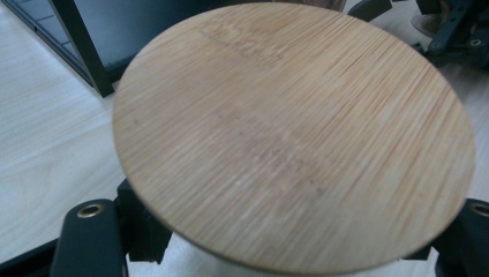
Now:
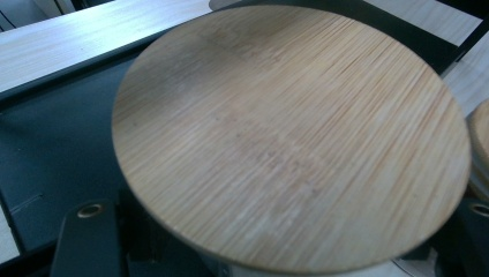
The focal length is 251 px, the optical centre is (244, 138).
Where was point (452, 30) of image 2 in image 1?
out of view
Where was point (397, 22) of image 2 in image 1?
out of view
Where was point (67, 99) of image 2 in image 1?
out of view
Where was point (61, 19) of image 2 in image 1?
out of view
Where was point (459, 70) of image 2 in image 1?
out of view
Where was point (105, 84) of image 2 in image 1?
out of view
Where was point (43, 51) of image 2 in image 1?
out of view
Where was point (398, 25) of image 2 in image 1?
out of view
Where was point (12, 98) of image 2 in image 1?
out of view
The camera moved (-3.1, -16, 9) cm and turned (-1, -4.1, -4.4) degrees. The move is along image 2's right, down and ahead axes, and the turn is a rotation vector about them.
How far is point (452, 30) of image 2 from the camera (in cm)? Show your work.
In image 1: out of view, so can't triangulate
Depth ≈ 30.9 cm
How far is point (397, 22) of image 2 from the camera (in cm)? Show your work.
In image 1: out of view, so can't triangulate
Depth ≈ 28.9 cm
